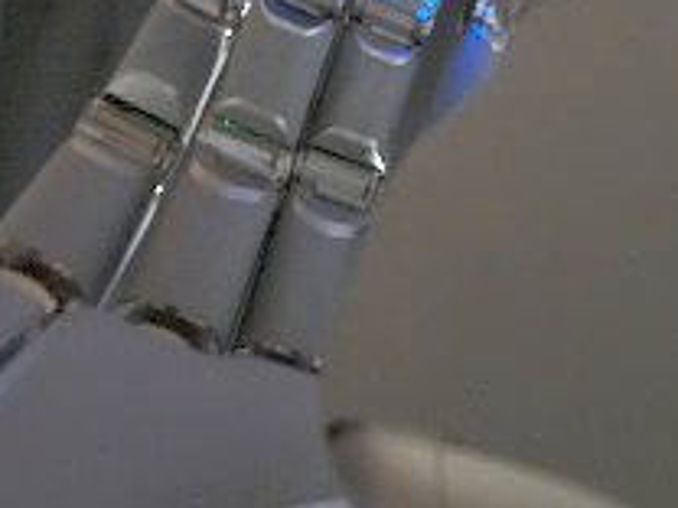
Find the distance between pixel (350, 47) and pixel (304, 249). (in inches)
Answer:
approximately 1.4 in
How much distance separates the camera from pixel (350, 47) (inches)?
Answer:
approximately 4.9 in
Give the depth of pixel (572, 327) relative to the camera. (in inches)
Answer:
approximately 2.0 in
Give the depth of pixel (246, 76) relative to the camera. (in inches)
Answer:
approximately 4.8 in
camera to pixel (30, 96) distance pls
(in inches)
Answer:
approximately 26.5 in
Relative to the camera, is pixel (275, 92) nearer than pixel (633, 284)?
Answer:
no
